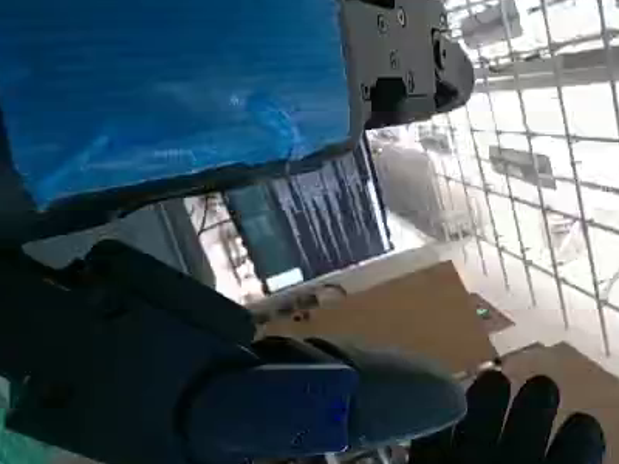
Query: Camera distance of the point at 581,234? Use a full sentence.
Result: From the look of it, the point at 581,234 is 3.80 meters from the camera.
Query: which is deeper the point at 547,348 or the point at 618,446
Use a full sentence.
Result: Of the point at 547,348 and the point at 618,446, the one farther from the camera is the point at 547,348.
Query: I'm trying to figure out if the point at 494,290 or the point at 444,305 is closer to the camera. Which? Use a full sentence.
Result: Of the point at 494,290 and the point at 444,305, the lower depth value goes to the point at 444,305.
